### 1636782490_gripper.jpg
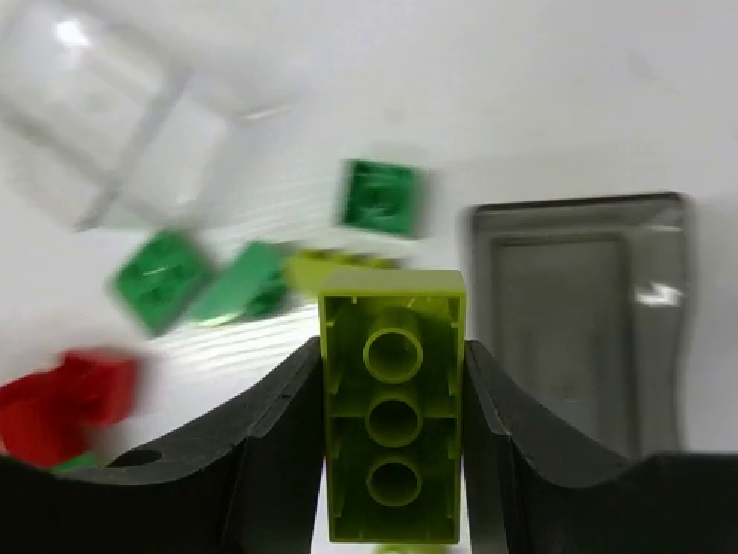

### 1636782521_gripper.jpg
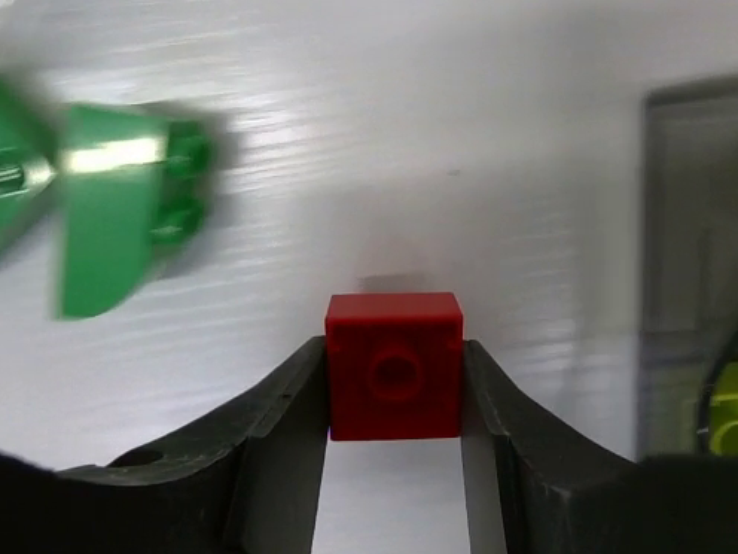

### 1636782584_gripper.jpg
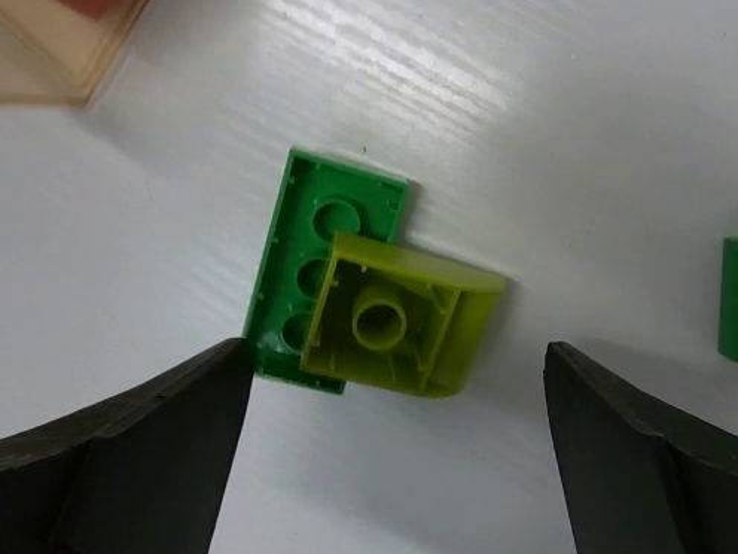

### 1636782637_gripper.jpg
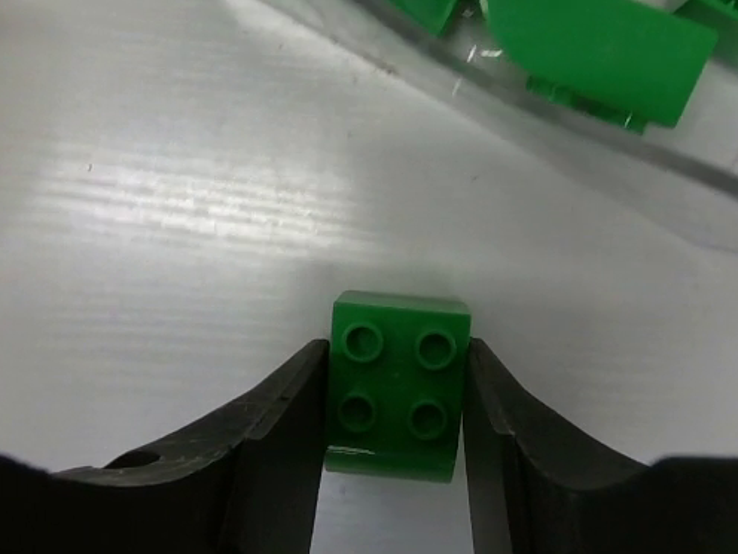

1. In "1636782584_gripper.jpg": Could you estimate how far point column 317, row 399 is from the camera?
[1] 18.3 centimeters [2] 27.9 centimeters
[1]
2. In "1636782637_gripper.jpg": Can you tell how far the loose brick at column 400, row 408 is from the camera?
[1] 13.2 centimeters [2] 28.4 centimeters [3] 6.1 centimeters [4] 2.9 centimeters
[1]
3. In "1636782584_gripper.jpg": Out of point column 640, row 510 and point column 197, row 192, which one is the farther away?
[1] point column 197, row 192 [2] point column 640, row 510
[1]
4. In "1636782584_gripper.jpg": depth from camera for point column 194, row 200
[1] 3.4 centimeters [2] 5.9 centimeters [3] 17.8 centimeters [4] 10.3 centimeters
[3]
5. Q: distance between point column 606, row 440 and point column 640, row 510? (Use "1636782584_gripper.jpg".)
1.7 centimeters
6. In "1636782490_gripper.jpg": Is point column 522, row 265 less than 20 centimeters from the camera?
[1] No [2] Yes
[1]
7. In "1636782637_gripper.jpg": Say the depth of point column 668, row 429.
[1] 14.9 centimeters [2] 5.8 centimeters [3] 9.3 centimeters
[1]
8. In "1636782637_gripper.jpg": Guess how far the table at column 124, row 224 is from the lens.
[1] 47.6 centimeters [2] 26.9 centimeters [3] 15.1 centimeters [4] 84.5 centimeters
[3]
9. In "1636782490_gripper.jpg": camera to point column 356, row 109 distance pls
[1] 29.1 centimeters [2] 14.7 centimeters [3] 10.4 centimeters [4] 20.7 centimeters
[1]
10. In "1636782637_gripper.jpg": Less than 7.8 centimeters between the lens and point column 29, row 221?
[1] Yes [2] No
[2]
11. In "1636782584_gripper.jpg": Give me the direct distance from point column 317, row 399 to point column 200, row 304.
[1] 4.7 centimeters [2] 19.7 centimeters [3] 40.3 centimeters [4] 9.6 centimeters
[1]
